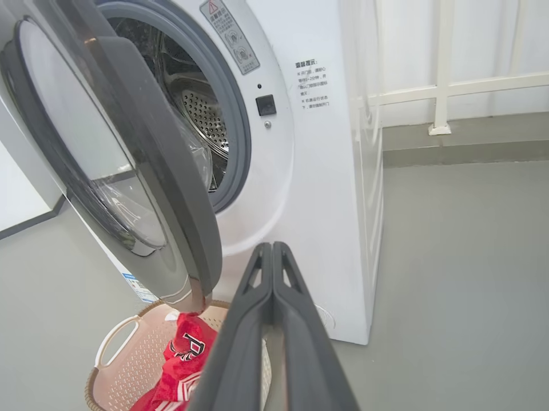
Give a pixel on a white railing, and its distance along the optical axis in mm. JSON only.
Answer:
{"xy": [469, 85], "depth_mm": 848}

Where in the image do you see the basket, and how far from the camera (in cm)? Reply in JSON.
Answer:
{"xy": [118, 339], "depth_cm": 48.5}

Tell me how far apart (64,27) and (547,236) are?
2.819ft

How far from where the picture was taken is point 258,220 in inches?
16.19

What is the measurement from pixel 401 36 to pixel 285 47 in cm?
78.9

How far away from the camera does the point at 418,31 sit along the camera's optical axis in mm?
827

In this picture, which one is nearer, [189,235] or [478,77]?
[189,235]

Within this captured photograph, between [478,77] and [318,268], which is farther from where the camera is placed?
[478,77]

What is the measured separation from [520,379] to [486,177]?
1.911ft

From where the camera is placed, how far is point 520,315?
482 mm

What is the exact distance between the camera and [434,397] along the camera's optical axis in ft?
1.349

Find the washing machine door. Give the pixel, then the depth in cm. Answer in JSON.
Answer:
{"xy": [155, 171], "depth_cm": 17.8}

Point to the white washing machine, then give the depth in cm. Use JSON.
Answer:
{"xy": [319, 199], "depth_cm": 33.9}

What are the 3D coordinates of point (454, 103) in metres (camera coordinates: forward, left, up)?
(0.946, -0.605, 0.343)

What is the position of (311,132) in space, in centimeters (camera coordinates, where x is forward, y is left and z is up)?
(29.6, -3.9, 7.7)

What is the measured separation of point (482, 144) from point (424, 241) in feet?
1.335

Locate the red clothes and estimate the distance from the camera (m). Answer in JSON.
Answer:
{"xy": [183, 353], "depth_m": 0.419}

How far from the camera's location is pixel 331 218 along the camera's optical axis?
0.349 m

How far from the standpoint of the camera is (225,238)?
18.43 inches

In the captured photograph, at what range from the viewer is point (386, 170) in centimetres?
95.0

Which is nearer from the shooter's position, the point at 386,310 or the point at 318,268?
the point at 318,268

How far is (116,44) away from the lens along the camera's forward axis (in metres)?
0.155
